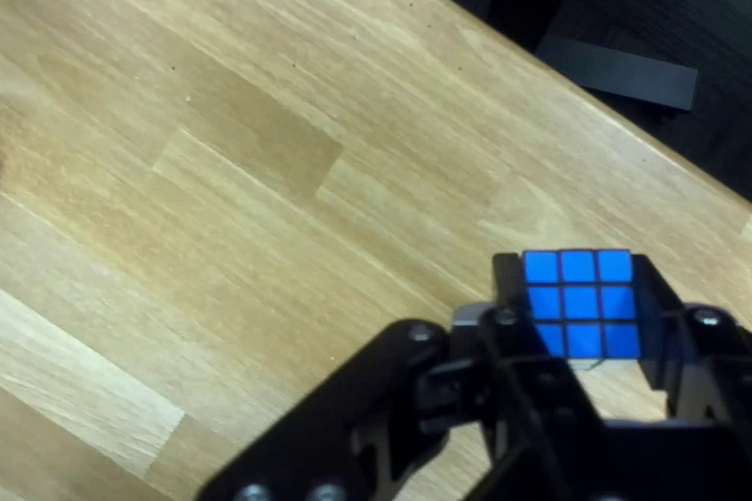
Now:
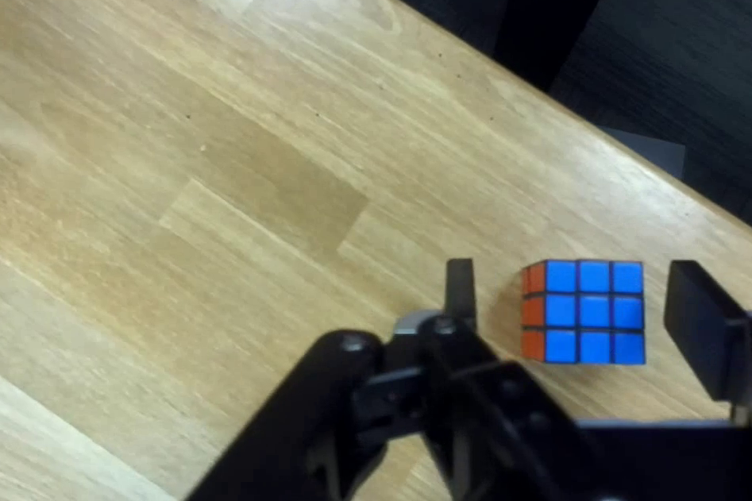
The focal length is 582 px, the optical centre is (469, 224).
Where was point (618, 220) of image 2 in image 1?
[578, 167]
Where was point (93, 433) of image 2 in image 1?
[107, 353]
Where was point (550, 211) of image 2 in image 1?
[513, 158]
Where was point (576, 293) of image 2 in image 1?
moved
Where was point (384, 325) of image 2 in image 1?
[361, 263]
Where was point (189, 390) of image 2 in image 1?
[187, 318]
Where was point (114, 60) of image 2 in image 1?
[101, 13]
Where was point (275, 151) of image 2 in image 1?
[255, 101]
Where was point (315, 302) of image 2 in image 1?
[296, 242]
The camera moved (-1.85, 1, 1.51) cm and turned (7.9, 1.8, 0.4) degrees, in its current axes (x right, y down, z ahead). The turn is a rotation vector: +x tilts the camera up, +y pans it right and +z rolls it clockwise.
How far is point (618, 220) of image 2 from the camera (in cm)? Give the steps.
In image 1: (578, 167)
Lens distortion: small
Corrected for the turn = (578, 167) rotated by (-7.9, -1.8, -0.4) degrees = (559, 247)
Parallax in x = 559 - 618 = -59 px
Pixels from centre = 559 - 469 = 90 px
Depth = (focal length * move right - pixels from centre * move ahead) / parallax = (582 * (-1.85) - 90 * 1.51) / (-59) = (-1076.7 - 135.9) / (-59) = -1212.6 / (-59) = 20.6 cm
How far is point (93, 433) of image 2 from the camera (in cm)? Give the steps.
In image 1: (107, 353)
Lens distortion: small
Corrected for the turn = (107, 353) rotated by (-7.9, -1.8, -0.4) degrees = (66, 447)
Parallax in x = 66 - 93 = -27 px
Pixels from centre = 66 - 469 = -403 px
Depth = (focal length * move right - pixels from centre * move ahead) / parallax = (582 * (-1.85) - (-403) * 1.51) / (-27) = (-1076.7 - (-608.53)) / (-27) = -468.17 / (-27) = 17.3 cm
